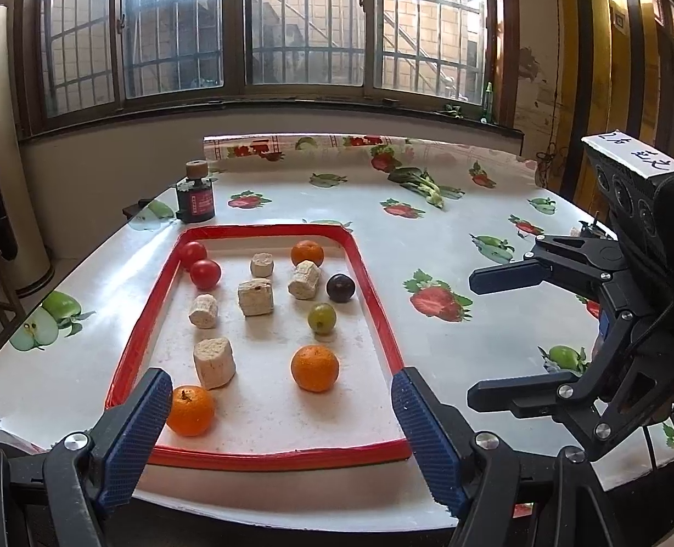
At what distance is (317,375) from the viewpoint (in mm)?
230

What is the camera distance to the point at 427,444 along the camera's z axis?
8.6 centimetres

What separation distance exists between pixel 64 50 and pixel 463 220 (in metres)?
2.304

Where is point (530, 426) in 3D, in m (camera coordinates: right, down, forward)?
(0.164, 0.121, 0.224)

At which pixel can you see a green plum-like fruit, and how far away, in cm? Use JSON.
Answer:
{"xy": [322, 318], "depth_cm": 28.7}

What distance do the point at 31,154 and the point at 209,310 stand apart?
6.816 ft

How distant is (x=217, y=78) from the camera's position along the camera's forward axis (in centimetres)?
144.8

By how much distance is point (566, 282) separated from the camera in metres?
0.187

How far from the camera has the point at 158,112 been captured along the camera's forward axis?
1.316 metres

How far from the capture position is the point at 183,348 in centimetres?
26.3

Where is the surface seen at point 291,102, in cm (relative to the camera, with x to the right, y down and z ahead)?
(-17.8, -75.9, 135.2)

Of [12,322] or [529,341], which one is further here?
[12,322]

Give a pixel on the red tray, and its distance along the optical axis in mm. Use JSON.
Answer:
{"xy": [275, 456], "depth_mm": 167}

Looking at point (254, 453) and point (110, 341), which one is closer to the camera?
point (254, 453)

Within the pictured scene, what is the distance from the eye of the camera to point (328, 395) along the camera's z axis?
241mm

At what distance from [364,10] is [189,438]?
1.686 meters

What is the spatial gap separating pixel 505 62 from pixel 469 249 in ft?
4.470

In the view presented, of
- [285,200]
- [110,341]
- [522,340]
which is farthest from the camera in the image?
[285,200]

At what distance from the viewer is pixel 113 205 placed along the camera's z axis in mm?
1536
